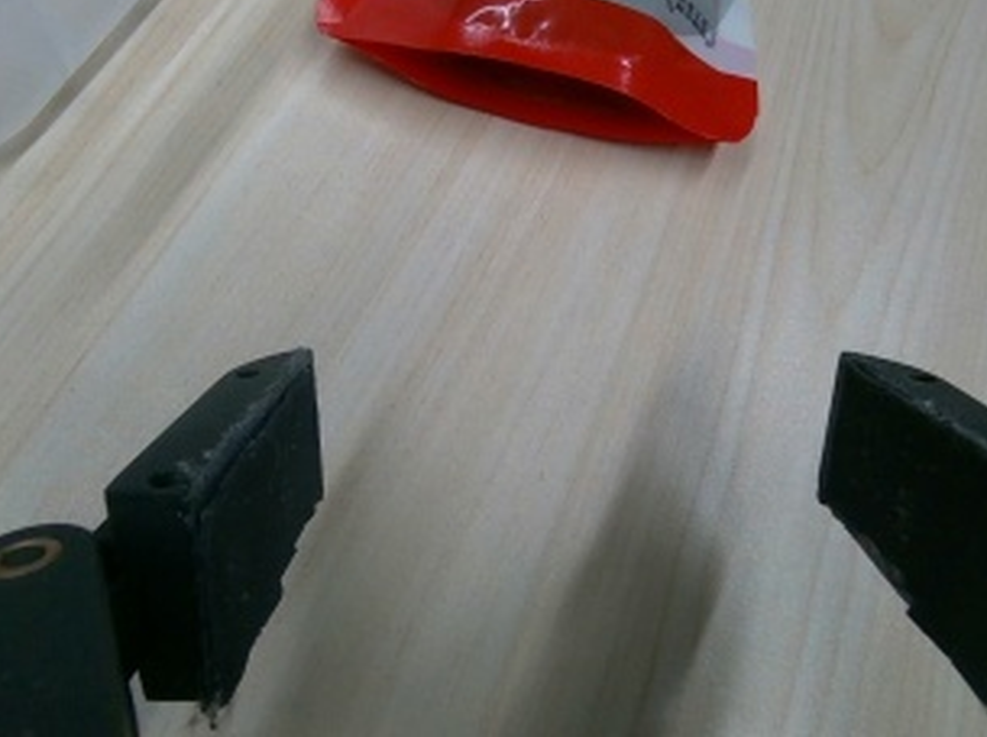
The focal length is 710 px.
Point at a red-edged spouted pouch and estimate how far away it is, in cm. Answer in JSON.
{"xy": [600, 50], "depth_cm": 13.5}
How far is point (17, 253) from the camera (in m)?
0.123
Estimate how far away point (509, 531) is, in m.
0.117
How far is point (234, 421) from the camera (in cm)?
7.4
